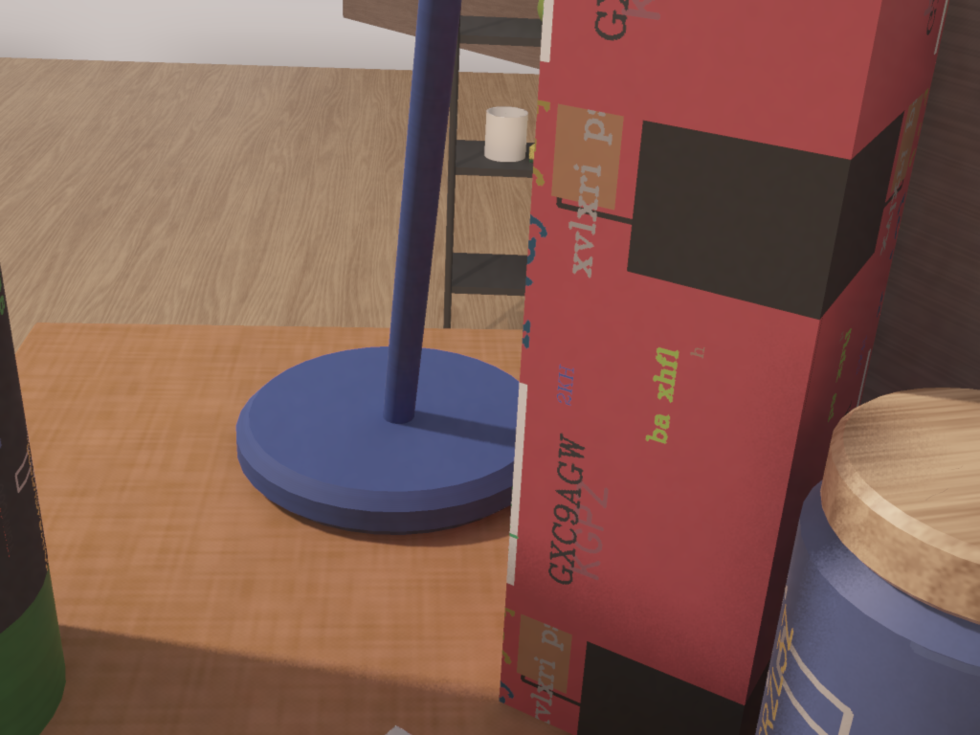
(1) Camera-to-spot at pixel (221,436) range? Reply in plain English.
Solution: Relative to the camera, the spot at pixel (221,436) sits at a depth of 0.453 m.
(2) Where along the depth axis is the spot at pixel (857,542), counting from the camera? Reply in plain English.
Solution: The z-distance from the camera to the spot at pixel (857,542) is 0.210 m.
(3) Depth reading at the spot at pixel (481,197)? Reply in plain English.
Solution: The spot at pixel (481,197) lies at roughly 3.291 m from the camera.
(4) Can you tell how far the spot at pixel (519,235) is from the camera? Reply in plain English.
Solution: Measured from the camera, the spot at pixel (519,235) is 3.036 m away.
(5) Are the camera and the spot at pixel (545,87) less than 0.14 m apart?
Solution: no
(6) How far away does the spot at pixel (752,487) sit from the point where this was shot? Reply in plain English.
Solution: The camera sees the spot at pixel (752,487) at a depth of 0.260 m.
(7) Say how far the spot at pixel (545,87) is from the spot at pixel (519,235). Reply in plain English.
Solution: The spot at pixel (545,87) and the spot at pixel (519,235) sit about 2.803 m from each other.
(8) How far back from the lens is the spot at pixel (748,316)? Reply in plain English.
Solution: The z-distance from the camera to the spot at pixel (748,316) is 0.245 m.
